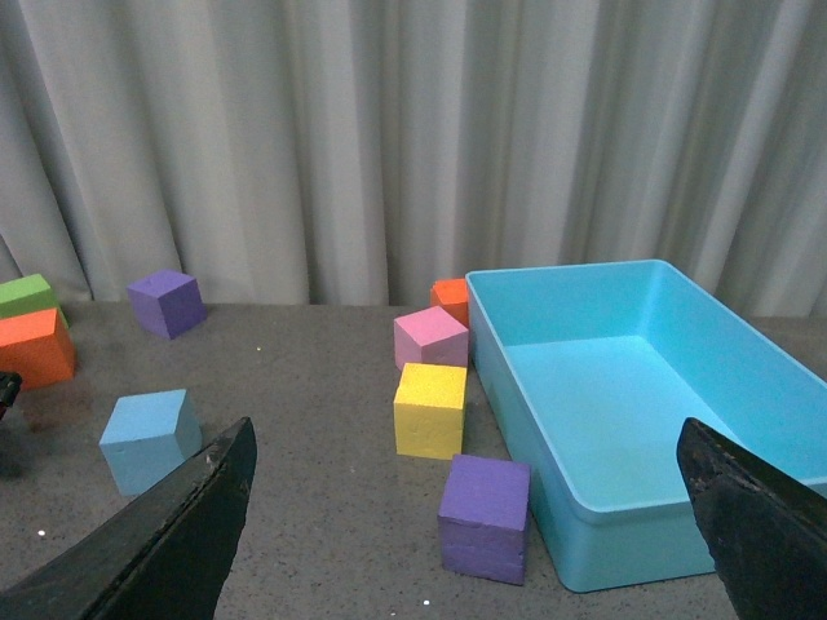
Relative to where the jaws point in the wrist view, the blue block seen at (153, 432) is 21.5 cm down.
Measured sideways from the fingers, the position of the blue block seen at (153, 432) is 21.7 cm to the left.
The Euclidean distance from the gripper fingertips to the yellow cube seen at (429, 403) is 33.3 cm.
From the end effector fingertips to the pink cube seen at (429, 336) it is 42.7 cm.
The axial distance from the jaws to the blue block seen at (153, 432) is 23.0 cm.
